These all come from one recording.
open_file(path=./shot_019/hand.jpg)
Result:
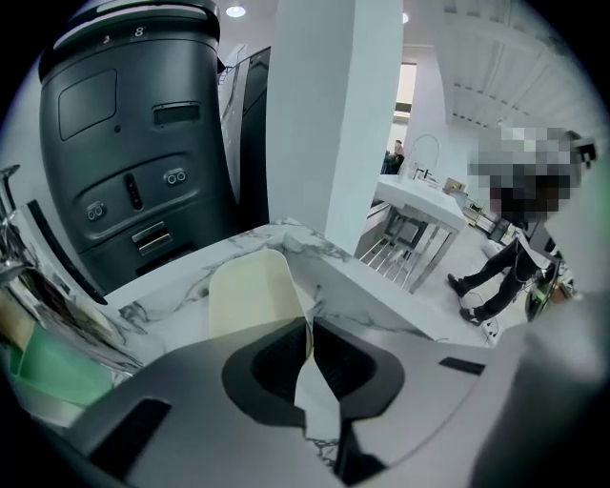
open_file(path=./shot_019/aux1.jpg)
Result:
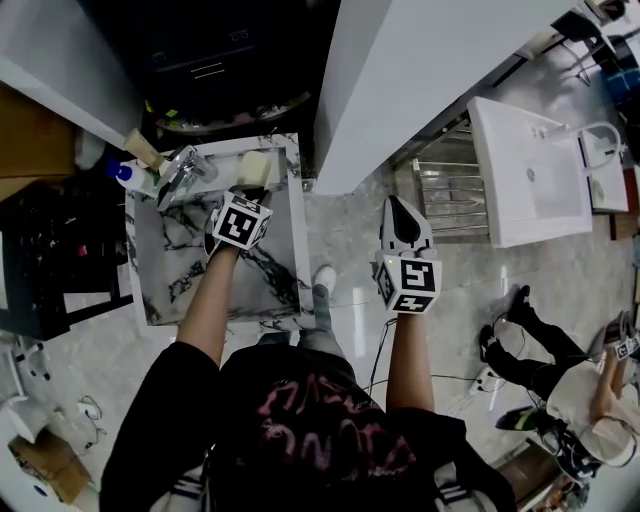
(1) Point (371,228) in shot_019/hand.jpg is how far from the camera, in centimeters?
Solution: Approx. 121.1 centimetres
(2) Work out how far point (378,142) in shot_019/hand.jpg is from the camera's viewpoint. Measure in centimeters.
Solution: Approx. 26.3 centimetres
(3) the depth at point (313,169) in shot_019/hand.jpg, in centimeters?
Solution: Approx. 25.0 centimetres
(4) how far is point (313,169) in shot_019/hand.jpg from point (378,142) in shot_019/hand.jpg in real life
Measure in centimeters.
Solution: Approx. 17.5 centimetres
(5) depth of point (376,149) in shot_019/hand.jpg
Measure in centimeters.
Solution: Approx. 27.2 centimetres
